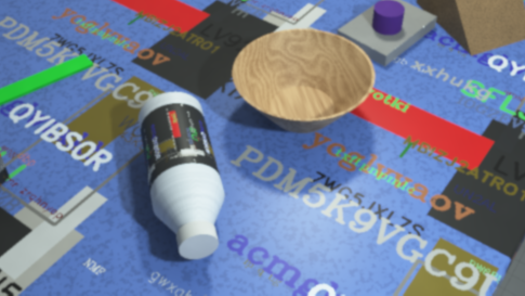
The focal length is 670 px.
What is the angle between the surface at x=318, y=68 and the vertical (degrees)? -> 36 deg
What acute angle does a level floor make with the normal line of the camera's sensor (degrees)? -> 46 deg
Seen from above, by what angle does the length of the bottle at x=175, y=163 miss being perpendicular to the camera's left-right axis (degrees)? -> 13 deg
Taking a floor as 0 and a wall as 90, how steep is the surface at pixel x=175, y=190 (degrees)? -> 35 deg
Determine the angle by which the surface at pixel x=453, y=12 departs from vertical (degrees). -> 1 deg
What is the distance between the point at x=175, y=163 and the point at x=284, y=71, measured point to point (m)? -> 0.183 m
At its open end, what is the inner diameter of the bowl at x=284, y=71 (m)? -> 0.126 m
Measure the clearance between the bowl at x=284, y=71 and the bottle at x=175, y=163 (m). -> 0.036 m
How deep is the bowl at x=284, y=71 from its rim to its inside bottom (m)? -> 0.046 m
